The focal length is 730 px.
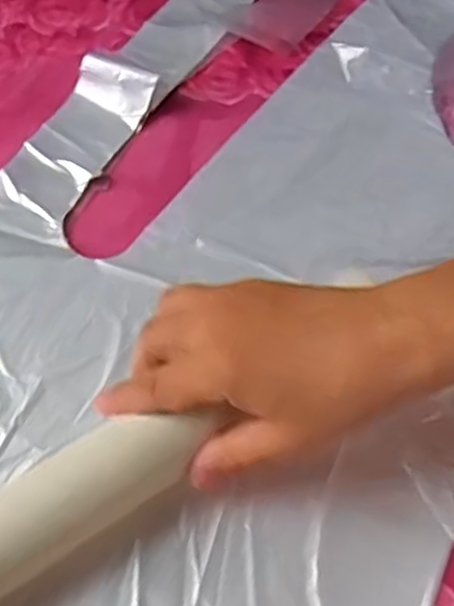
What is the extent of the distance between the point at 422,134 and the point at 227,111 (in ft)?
0.407

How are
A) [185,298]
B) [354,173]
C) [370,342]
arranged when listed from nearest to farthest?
[370,342] < [185,298] < [354,173]

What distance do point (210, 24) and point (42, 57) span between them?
0.117 m

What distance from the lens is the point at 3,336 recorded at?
1.242 ft

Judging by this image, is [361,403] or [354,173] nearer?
[361,403]

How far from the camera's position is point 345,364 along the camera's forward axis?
290mm

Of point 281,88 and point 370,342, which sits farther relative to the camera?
point 281,88

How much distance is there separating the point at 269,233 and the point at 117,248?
0.088m

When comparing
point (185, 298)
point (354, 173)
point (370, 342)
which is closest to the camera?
point (370, 342)

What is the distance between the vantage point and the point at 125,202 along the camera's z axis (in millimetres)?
425

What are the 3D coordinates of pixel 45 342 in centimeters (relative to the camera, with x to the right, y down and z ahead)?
(-9.7, 2.0, 38.0)

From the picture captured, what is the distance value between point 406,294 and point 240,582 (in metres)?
0.149

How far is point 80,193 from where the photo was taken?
42.5 cm

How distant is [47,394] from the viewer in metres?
0.367

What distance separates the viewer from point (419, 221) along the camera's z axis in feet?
1.441

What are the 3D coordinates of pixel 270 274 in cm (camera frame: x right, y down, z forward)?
(2.3, -1.6, 41.0)

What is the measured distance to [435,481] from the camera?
14.30 inches

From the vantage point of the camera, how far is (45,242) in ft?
1.335

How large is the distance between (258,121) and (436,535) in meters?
0.258

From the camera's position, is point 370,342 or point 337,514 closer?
point 370,342

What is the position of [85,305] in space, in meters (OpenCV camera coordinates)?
(-0.077, 0.001, 0.392)

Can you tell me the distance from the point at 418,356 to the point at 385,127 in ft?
0.736

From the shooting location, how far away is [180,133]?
0.458 m
